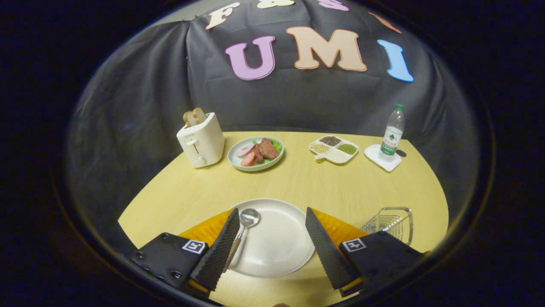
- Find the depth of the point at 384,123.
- Somewhere near 52.9 cm.
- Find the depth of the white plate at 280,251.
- Somewhere near 21.4 cm.
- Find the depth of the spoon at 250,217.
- Somewhere near 28.0 cm.
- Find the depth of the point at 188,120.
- Somewhere near 46.1 cm.
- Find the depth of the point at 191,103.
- Somewhere near 78.6 cm.
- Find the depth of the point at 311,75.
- Somewhere near 51.9 cm.
